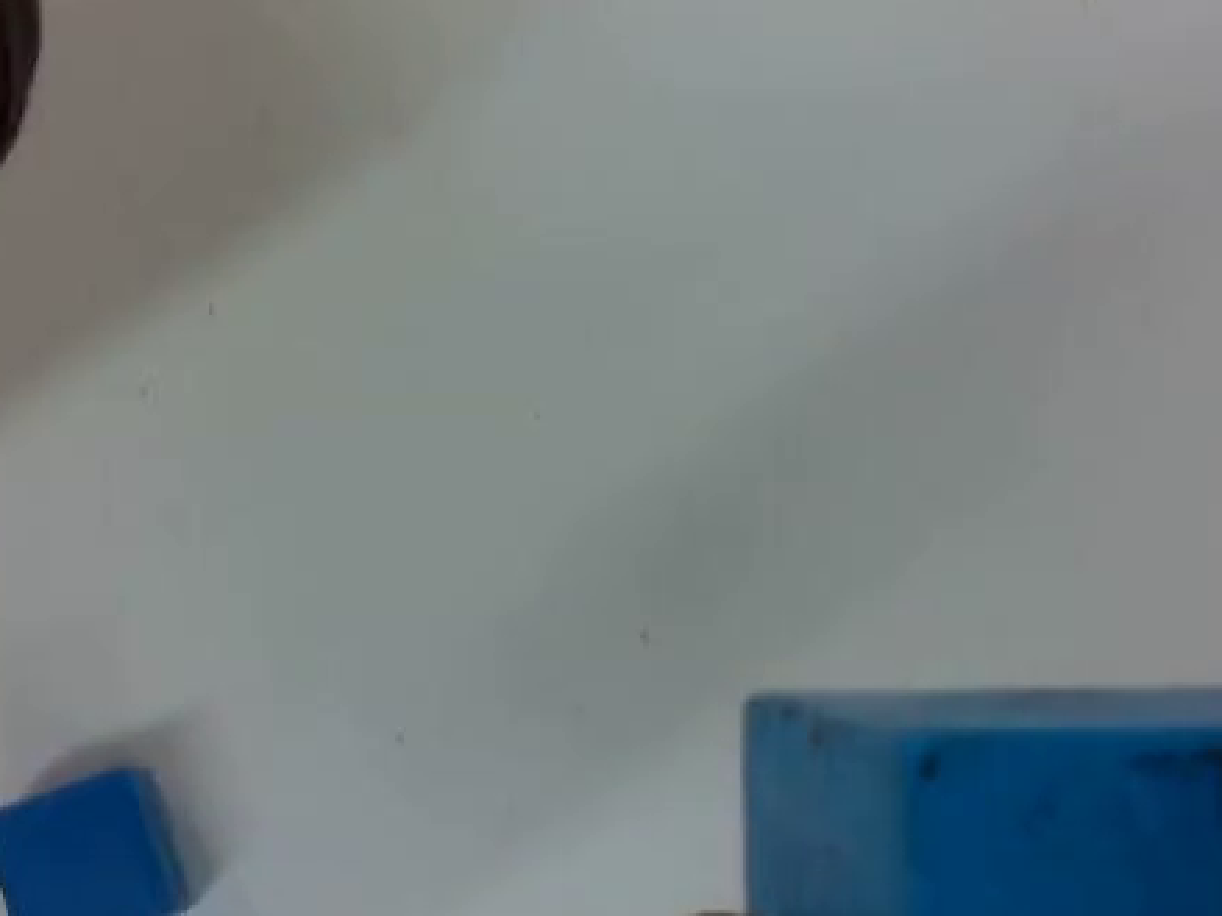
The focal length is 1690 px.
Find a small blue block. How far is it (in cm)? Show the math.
Position in the image: (84, 864)
Edge pixels: (0, 886), (173, 832)
Size in pixels = √((173 - 0)² + (886 - 832)²) = 181 px
Physical size ≈ 3.2 cm
Depth = focal length × physical size / size in pixels = 1690 × 3.2 / 181 = 29.9 cm
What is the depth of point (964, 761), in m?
0.085
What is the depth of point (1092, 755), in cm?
8.4
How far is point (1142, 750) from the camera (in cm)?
8.4
